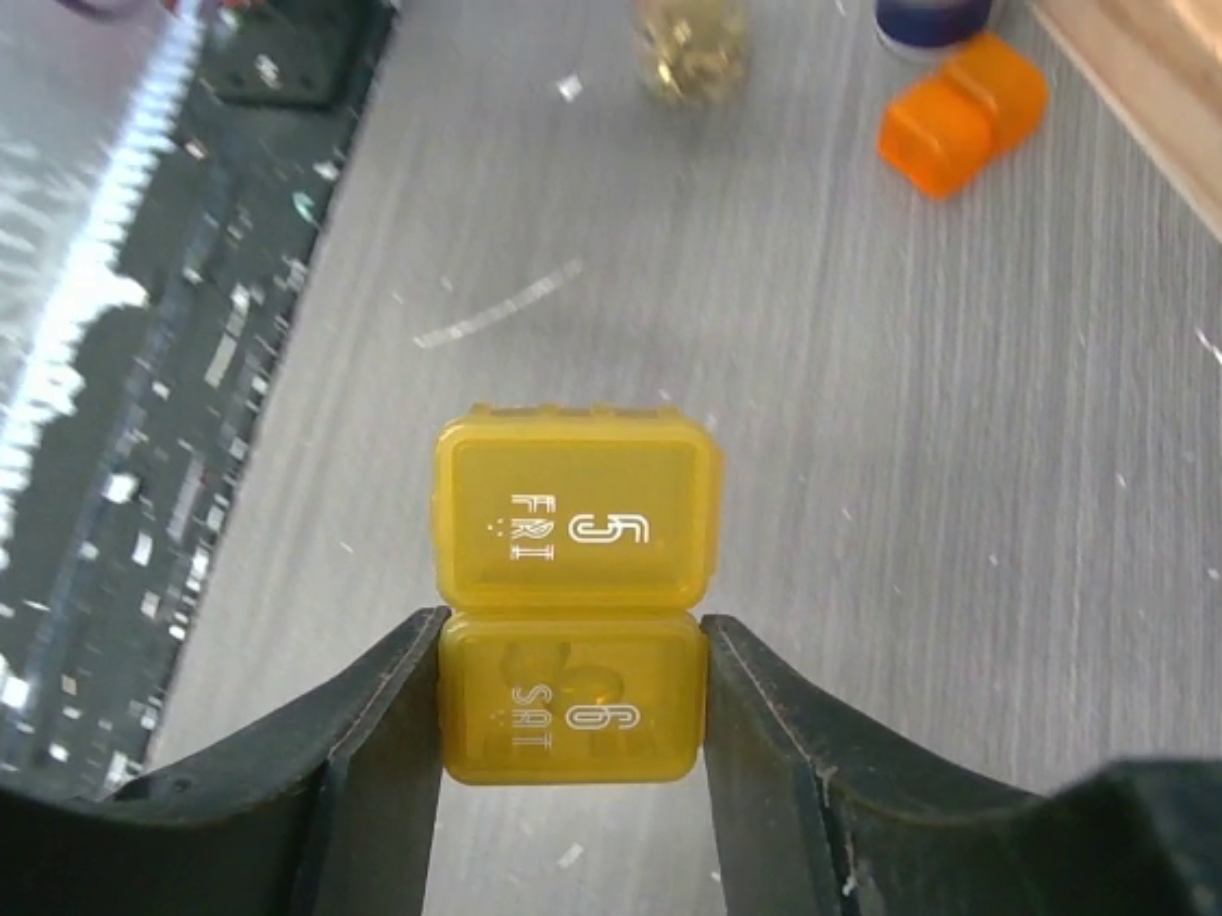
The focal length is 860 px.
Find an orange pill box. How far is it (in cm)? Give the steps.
Location: (982, 103)
Edge pixels: (932, 76), (994, 157)
Span in the image = sqrt((994 - 932)^2 + (157 - 76)^2) = 102 px
True span ≈ 4.1 cm
Depth = focal length * true span / span in the image = 860 * 4.1 / 102 = 34.6 cm
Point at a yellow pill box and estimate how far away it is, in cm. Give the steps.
Location: (567, 509)
Edge pixels: (432, 506), (717, 510)
Span in the image = sqrt((717 - 432)^2 + (510 - 506)^2) = 285 px
True span ≈ 4.1 cm
Depth = focal length * true span / span in the image = 860 * 4.1 / 285 = 12.4 cm
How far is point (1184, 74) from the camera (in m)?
0.303
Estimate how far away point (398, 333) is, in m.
0.374
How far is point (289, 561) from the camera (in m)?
0.352
